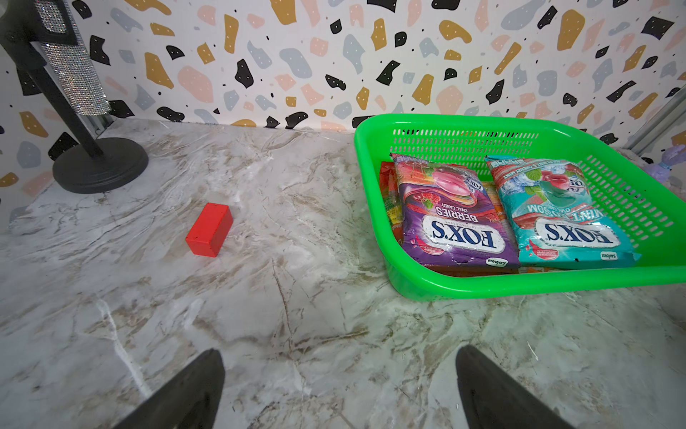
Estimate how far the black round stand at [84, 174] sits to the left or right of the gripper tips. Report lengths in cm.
34.7cm to the left, approximately.
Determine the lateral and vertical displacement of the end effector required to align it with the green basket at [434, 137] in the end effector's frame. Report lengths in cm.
Go 14.2cm to the right and 3.3cm up.
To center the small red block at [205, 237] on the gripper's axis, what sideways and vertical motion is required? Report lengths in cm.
Shift 15.1cm to the left and 4.9cm down.
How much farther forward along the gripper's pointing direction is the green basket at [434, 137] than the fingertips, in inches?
Estimated 12.2in.
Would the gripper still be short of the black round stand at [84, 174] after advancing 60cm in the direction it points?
No
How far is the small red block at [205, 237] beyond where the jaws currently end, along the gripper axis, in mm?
175mm more.
